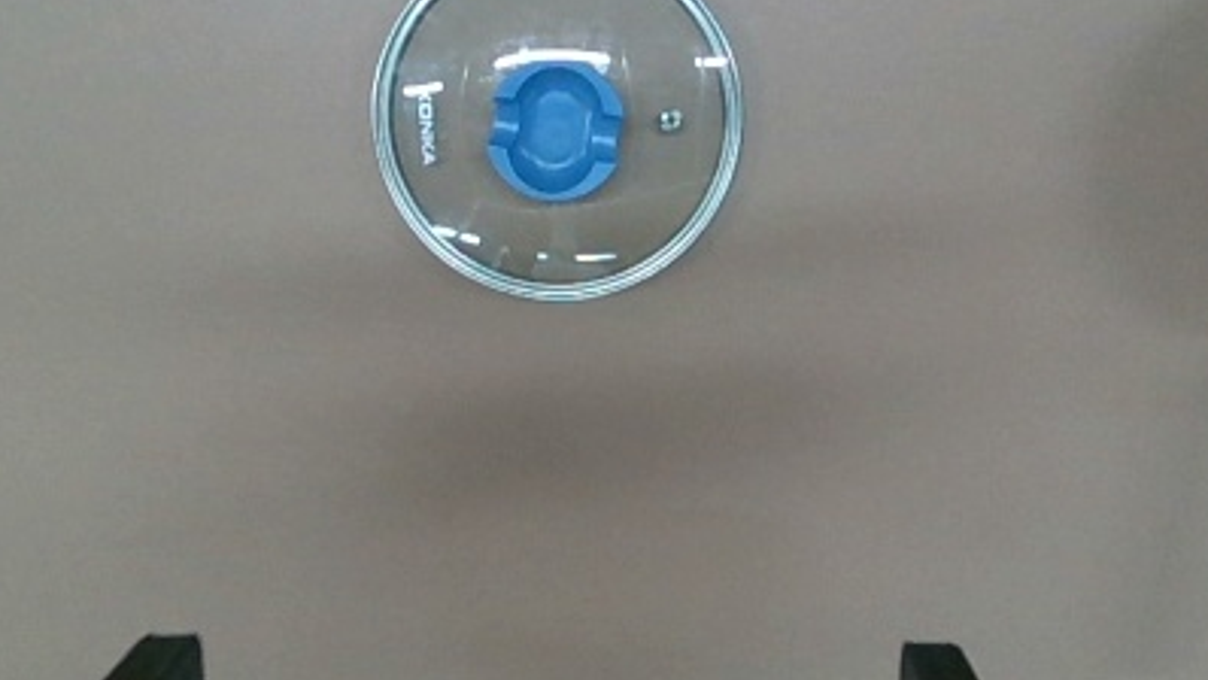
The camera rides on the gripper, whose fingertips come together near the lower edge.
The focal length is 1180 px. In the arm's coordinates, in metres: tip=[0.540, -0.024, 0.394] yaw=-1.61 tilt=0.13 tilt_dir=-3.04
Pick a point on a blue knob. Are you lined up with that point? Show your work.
Blue knob: pixel (556, 107)
Spot straight below the gripper: (592, 189)
Gap right in the picture ≈ -0.014 m
Gap up in the picture ≈ 0.035 m
Picture right, in the arm's axes = (cos(yaw), sin(yaw)) = (cos(-1.61), sin(-1.61)) = (-0.039, -0.999)
Picture up, in the arm's axes = (-sin(yaw), cos(yaw)) = (0.999, -0.039)
Move = gap right × picture right + gap up × picture up = -0.014 × (-0.039, -0.999) + 0.035 × (0.999, -0.039) = (0.036, 0.013) m
Goal = tip + move = (0.540, -0.024) + (0.036, 0.013) = (0.576, -0.011) m
Distance to move = √(0.036² + 0.013²) = 0.038 m
Lined up (within 0.02 m)? 0.038 ≥ 0.02, so no
